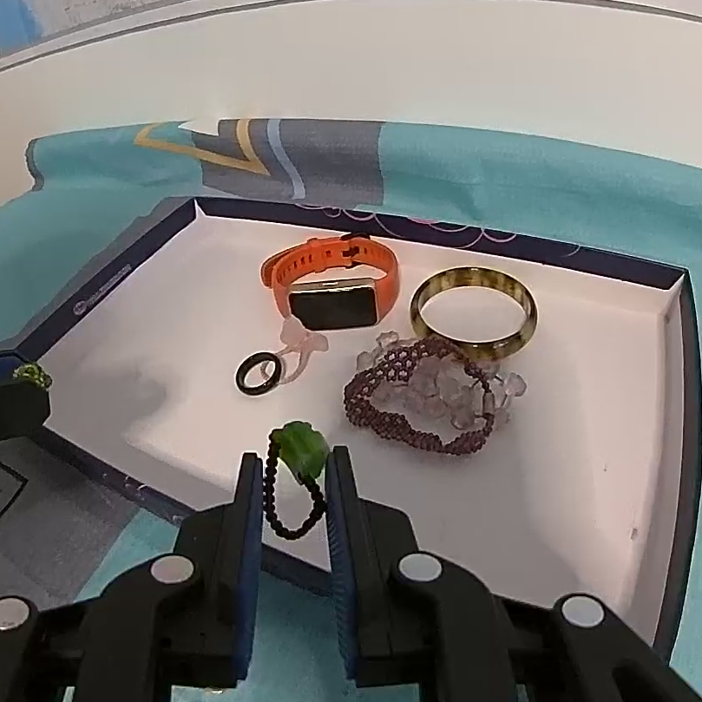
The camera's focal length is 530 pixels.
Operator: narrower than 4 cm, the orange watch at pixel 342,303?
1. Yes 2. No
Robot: 2.
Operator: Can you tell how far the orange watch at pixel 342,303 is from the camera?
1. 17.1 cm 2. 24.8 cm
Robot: 2.
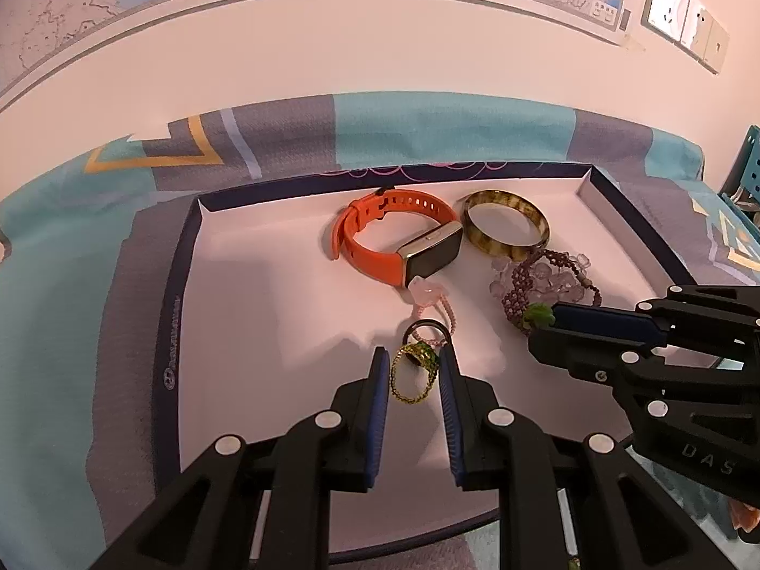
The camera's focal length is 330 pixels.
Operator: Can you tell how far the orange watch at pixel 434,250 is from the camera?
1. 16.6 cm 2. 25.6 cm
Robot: 1.
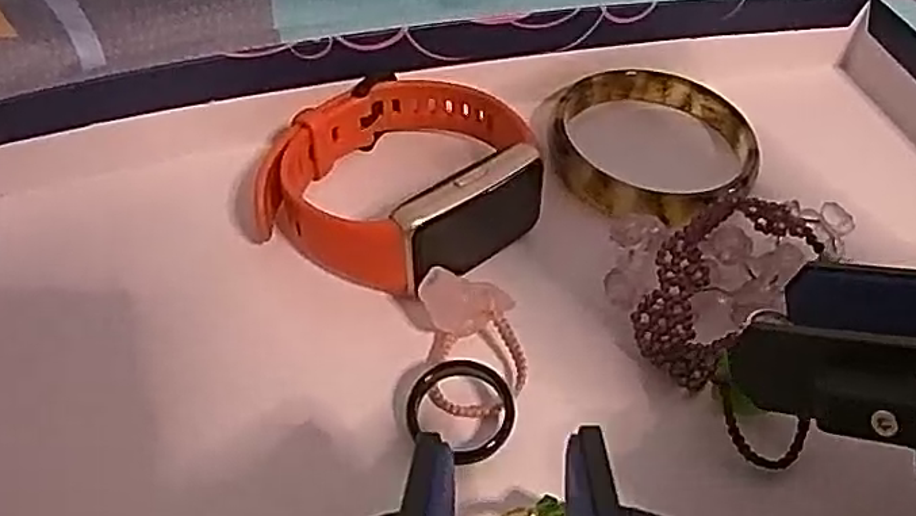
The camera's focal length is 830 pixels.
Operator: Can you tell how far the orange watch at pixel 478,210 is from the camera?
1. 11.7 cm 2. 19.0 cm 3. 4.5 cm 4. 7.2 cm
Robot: 2.
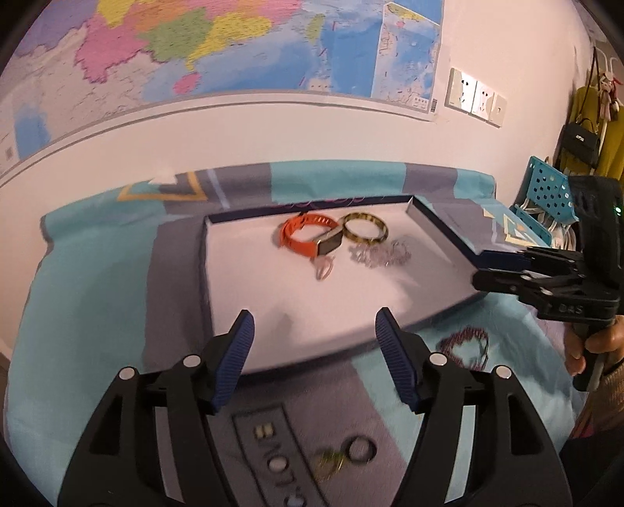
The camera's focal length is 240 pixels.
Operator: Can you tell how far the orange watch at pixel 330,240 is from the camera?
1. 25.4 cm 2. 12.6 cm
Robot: 1.
